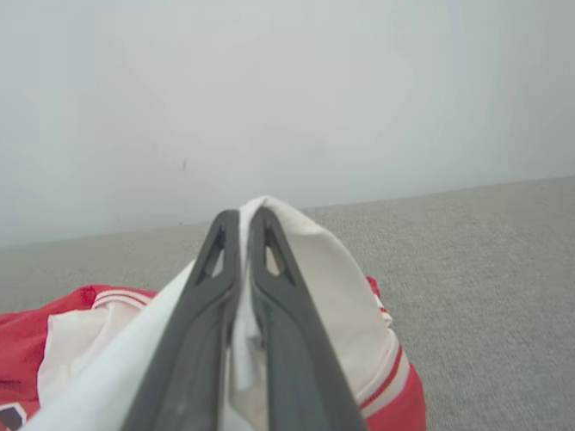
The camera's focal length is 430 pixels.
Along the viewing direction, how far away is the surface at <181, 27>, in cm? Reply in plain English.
In this image, the depth of the surface at <181, 27> is roughly 47.8 cm.
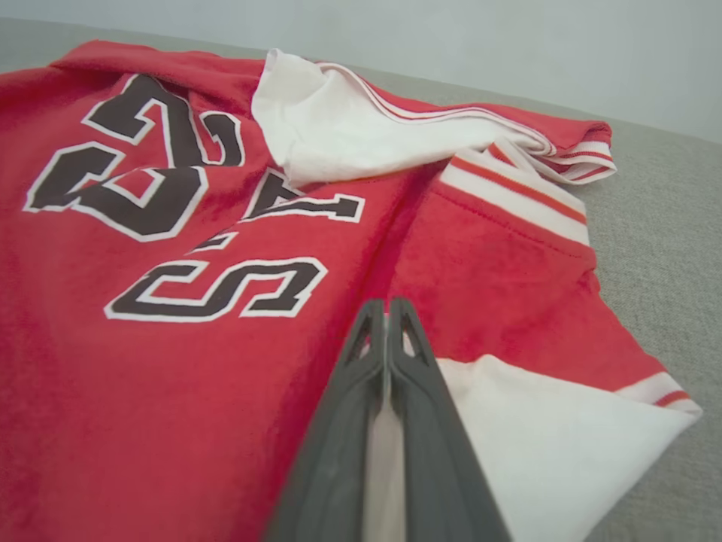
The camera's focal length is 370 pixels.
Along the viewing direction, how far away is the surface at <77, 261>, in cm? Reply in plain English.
In this image, the depth of the surface at <77, 261> is roughly 13.6 cm.
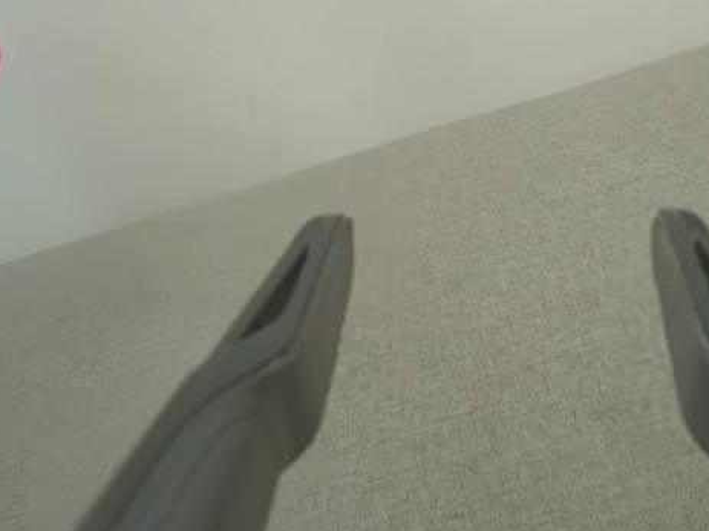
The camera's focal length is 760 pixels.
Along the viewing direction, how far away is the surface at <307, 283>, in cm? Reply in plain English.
In this image, the depth of the surface at <307, 283> is roughly 9.8 cm.
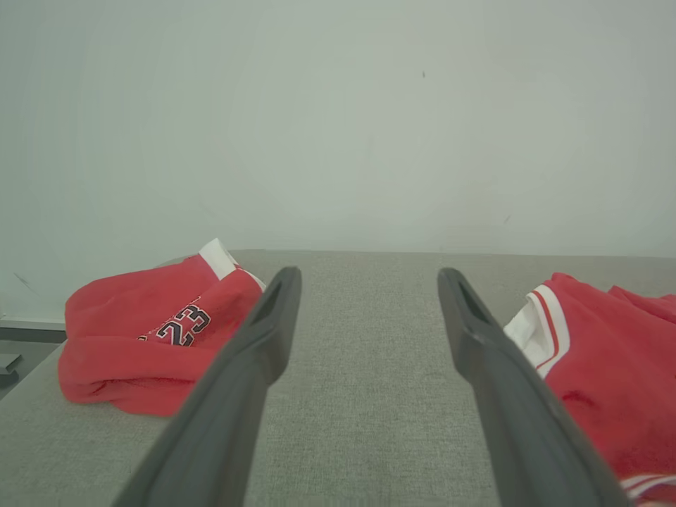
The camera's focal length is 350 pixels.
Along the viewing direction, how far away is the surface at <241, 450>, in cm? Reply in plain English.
In this image, the depth of the surface at <241, 450> is roughly 6.6 cm.
